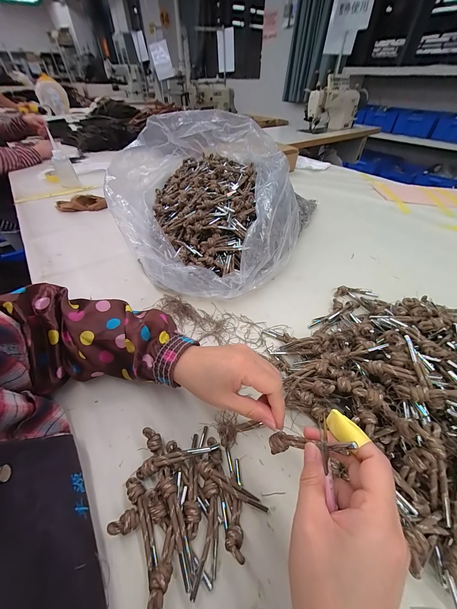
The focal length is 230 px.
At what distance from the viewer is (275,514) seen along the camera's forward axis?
229mm

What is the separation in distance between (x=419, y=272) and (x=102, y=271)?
0.709 metres

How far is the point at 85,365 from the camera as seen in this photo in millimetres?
283

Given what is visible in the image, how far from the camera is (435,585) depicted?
19.9 cm

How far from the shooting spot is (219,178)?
540mm

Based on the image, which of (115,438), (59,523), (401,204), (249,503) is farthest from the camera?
(401,204)

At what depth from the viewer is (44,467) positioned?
0.203 meters

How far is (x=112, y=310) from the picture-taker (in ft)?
0.984

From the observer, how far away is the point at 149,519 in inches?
8.54

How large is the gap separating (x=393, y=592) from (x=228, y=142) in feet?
2.513

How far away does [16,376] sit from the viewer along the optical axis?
0.233 metres

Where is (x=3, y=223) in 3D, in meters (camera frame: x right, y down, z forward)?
(-1.217, -0.440, 1.231)

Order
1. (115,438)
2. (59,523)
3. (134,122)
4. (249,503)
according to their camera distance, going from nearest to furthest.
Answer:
(59,523)
(249,503)
(115,438)
(134,122)

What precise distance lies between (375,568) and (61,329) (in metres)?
0.338

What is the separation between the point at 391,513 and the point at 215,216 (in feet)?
1.529

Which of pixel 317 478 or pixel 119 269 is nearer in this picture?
pixel 317 478

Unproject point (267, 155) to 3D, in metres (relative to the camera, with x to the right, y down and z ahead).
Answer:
(0.089, -0.344, 0.524)

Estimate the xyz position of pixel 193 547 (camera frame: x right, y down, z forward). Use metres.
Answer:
(-0.032, 0.223, 0.209)

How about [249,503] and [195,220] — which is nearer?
[249,503]

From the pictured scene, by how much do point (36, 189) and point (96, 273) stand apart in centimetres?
81.9

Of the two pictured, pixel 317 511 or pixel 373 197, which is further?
pixel 373 197

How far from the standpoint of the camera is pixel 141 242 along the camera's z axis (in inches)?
15.96

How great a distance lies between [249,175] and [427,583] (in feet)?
2.088
